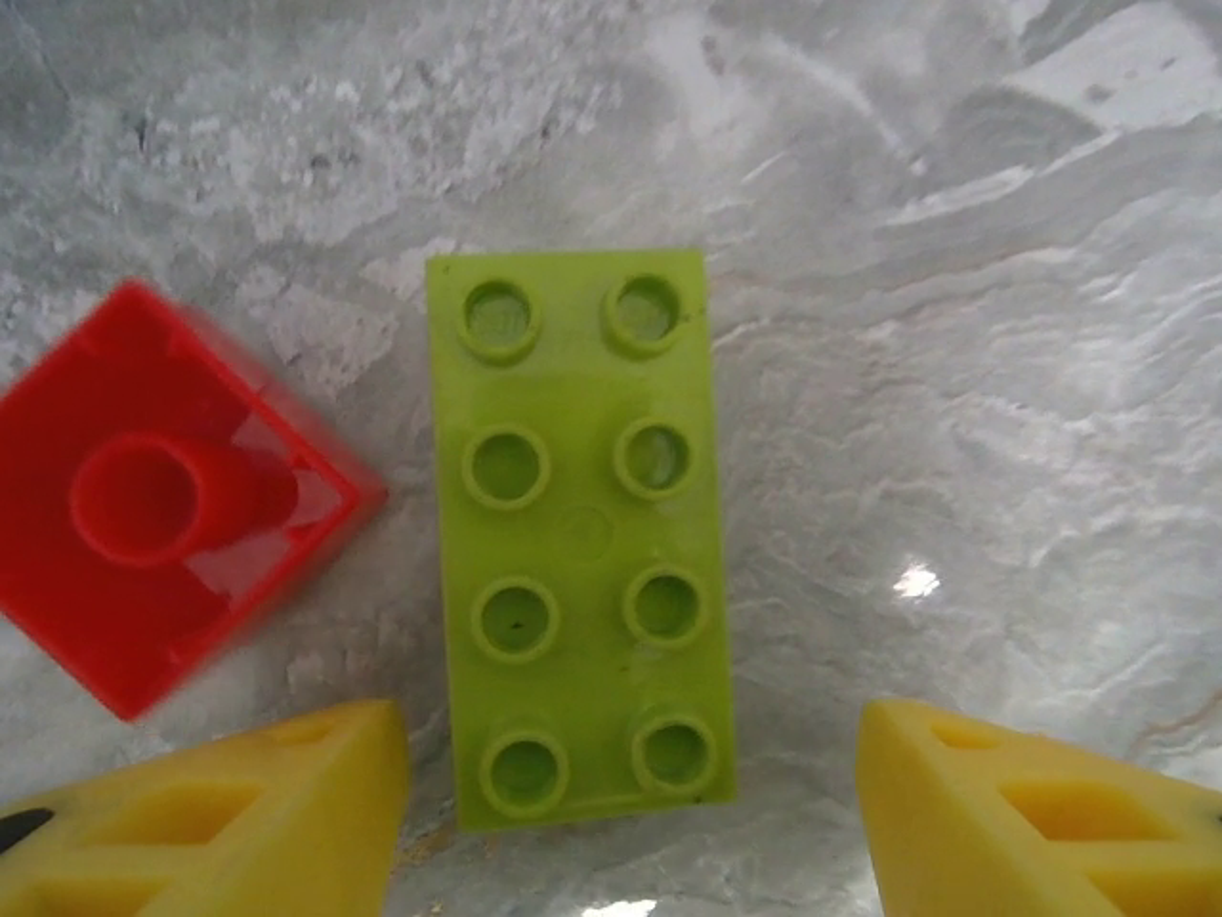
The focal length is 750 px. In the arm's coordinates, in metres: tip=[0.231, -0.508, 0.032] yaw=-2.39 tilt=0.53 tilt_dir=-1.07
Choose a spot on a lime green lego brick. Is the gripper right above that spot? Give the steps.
Lime green lego brick: pixel (587, 644)
Spot straight below the gripper: (630, 741)
Offset right in the picture ≈ -0.006 m
Offset up in the picture ≈ 0.014 m
Picture right, in the arm's axes = (cos(yaw), sin(yaw)) = (cos(-2.39), sin(-2.39)) = (-0.731, -0.683)
Picture up, in the arm's axes = (-sin(yaw), cos(yaw)) = (0.683, -0.731)
Move = offset right × picture right + offset up × picture up = -0.006 × (-0.731, -0.683) + 0.014 × (0.683, -0.731) = (0.014, -0.006) m
New position = tip + move = (0.231, -0.508) + (0.014, -0.006) = (0.245, -0.514) m
Distance to move = √(0.014² + (-0.006)²) = 0.015 m
Lined up (within 0.02 m)? 0.015 < 0.02, so yes
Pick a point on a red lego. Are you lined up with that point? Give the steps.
Red lego: pixel (176, 491)
Spot straight below the gripper: (630, 741)
Offset right in the picture ≈ -0.051 m
Offset up in the picture ≈ 0.030 m
Picture right, in the arm's axes = (cos(yaw), sin(yaw)) = (cos(-2.39), sin(-2.39)) = (-0.731, -0.683)
Picture up, in the arm's axes = (-sin(yaw), cos(yaw)) = (0.683, -0.731)
Move = offset right × picture right + offset up × picture up = -0.051 × (-0.731, -0.683) + 0.030 × (0.683, -0.731) = (0.058, 0.013) m
New position = tip + move = (0.231, -0.508) + (0.058, 0.013) = (0.289, -0.495) m
Distance to move = √(0.058² + 0.013²) = 0.059 m
Lined up (within 0.02 m)? 0.059 ≥ 0.02, so no
